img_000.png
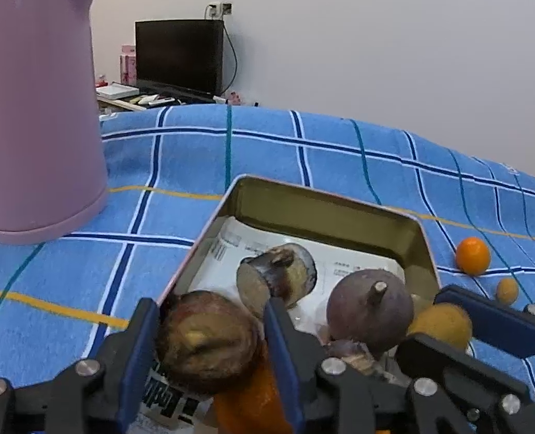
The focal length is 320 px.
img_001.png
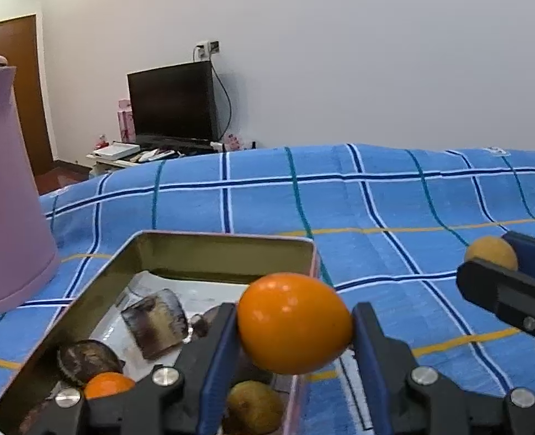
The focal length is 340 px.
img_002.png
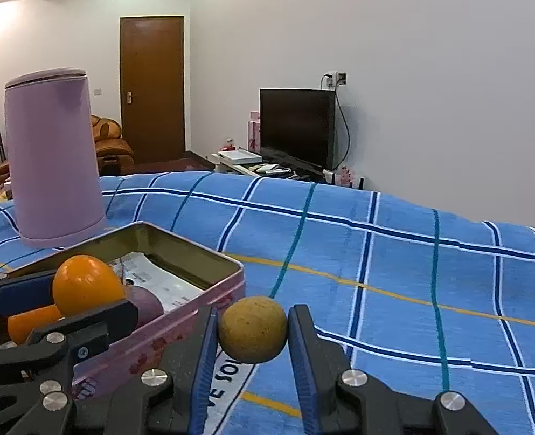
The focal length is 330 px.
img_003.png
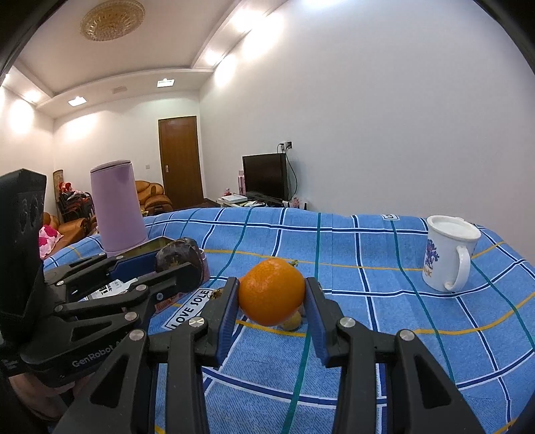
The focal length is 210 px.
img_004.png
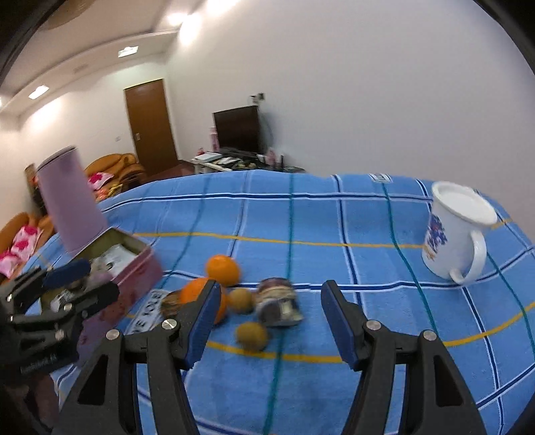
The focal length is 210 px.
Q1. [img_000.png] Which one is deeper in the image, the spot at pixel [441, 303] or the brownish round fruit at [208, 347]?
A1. The spot at pixel [441, 303].

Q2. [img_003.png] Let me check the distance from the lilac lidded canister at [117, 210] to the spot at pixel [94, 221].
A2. Around 128.7 inches.

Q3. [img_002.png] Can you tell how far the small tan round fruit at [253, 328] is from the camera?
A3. Around 4.3 inches.

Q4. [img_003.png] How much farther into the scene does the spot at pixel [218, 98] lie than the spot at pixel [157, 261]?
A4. Around 107.8 inches.

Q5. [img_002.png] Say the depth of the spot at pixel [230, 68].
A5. Around 116.8 inches.

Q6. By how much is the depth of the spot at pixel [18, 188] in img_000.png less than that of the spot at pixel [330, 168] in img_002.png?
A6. 63.0 inches.

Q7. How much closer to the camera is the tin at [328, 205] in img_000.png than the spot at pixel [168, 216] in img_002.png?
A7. 6.8 inches.

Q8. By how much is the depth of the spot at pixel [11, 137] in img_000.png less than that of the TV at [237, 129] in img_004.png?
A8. 63.0 inches.

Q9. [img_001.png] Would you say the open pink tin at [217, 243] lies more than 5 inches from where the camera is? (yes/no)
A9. Yes.

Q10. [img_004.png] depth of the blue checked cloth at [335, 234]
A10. Around 11.1 inches.

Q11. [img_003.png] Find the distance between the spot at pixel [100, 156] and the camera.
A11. Around 114.5 inches.

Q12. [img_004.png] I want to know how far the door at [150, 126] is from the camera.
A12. Around 128.3 inches.

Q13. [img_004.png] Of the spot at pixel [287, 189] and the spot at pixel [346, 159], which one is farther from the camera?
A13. The spot at pixel [346, 159].

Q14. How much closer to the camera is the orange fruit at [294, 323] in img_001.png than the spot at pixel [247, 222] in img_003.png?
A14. 13.6 inches.

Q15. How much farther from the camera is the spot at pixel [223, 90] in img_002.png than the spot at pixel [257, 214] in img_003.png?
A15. 107.5 inches.

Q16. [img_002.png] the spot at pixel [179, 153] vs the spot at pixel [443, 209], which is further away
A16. The spot at pixel [179, 153].

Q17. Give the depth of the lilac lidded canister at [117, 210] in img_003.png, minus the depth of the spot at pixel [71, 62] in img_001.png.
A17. -90.0 inches.

